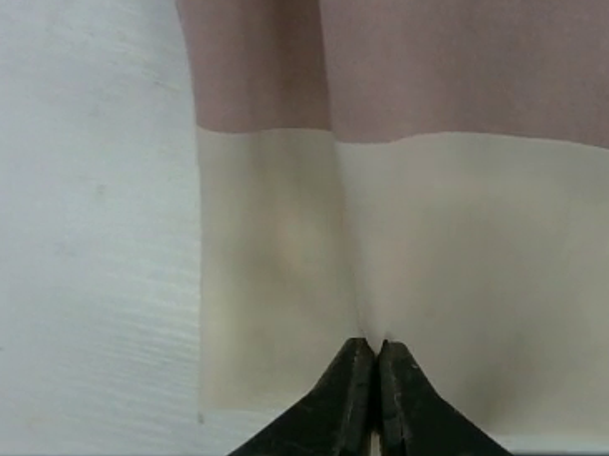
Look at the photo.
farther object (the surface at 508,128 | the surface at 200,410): the surface at 200,410
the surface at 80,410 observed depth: 0.185m
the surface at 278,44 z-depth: 0.136m
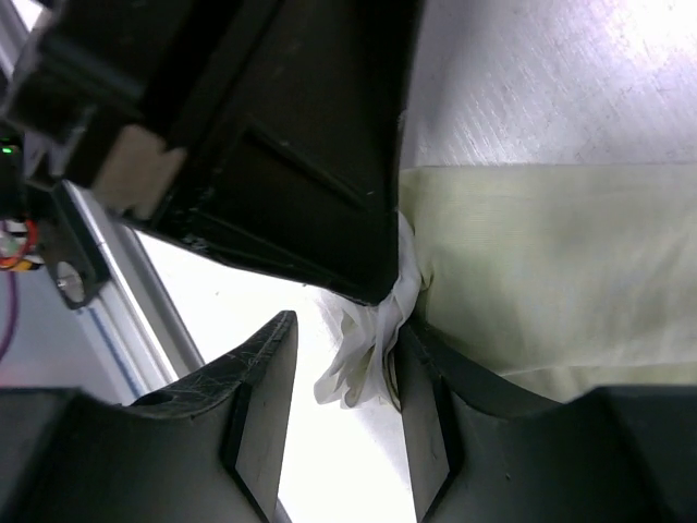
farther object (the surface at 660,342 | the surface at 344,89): the surface at 660,342
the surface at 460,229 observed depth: 0.125m
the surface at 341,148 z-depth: 0.090m
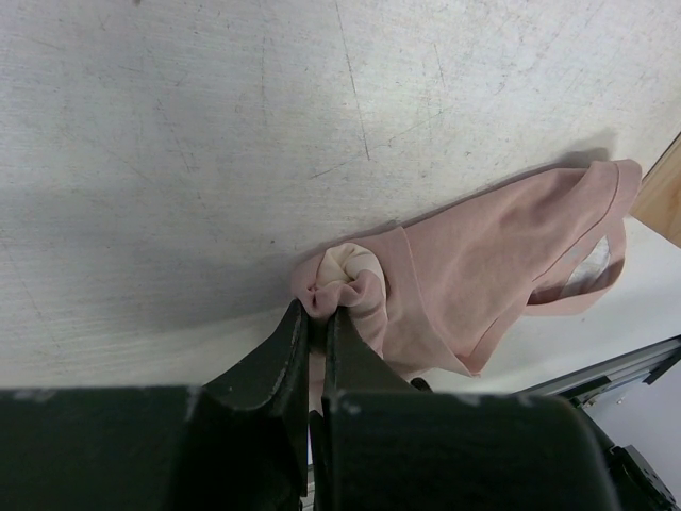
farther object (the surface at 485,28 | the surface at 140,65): the surface at 485,28
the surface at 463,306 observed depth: 0.184m
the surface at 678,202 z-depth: 0.204m
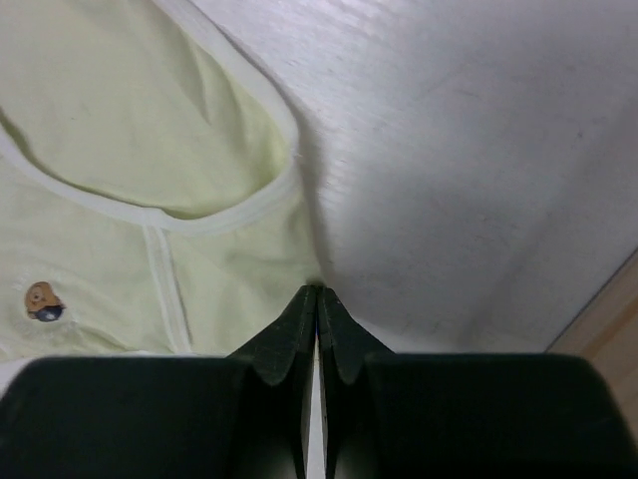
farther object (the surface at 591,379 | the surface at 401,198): the surface at 401,198
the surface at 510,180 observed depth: 0.118m
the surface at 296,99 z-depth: 0.125m
